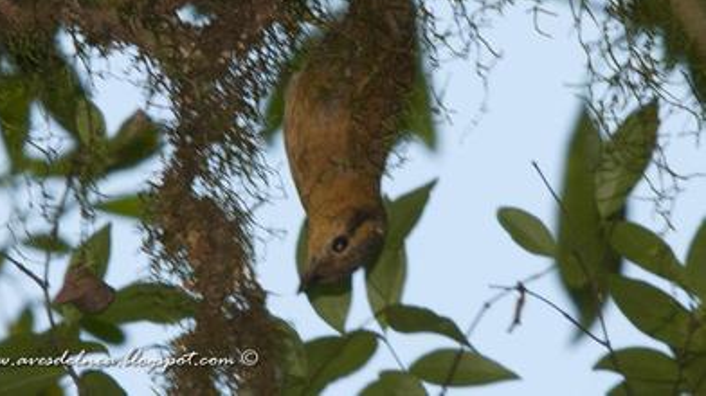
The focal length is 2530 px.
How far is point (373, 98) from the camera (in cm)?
78.3
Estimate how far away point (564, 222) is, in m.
0.931
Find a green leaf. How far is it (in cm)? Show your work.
Pixel: (584, 227)
Endpoints: (580, 116), (580, 333)
Size in pixels = 333 − 116 = 217 px
Real size ≈ 8.0 cm
Distance from the camera = focal length × real size / size in pixels = 2530 × 8.0 / 217 = 93.3 cm
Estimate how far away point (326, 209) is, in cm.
78.4
